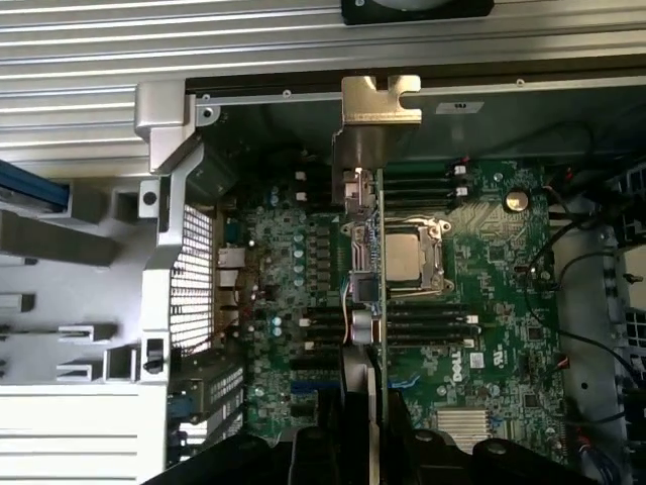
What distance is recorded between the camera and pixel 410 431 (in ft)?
0.343

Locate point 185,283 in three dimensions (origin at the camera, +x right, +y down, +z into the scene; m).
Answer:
(-0.099, 0.026, 0.288)

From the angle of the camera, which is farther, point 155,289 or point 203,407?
point 203,407

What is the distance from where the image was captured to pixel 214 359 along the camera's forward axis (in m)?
0.323

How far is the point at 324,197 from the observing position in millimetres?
382

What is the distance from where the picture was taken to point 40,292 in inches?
15.98

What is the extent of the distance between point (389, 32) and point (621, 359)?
391 mm

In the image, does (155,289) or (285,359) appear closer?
(155,289)

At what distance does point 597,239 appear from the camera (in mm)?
374

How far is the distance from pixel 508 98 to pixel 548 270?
0.612 feet

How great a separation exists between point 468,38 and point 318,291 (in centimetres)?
31.1

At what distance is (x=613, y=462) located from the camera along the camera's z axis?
0.331 meters

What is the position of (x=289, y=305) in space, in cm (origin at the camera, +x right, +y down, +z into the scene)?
(-3.1, 5.5, 37.4)

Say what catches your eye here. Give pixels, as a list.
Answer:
- gpu (379, 101)

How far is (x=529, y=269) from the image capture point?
34.1 cm

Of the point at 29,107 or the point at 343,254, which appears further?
the point at 29,107

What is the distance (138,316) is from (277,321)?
14.8 centimetres

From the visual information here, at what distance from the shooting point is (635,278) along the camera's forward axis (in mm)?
277
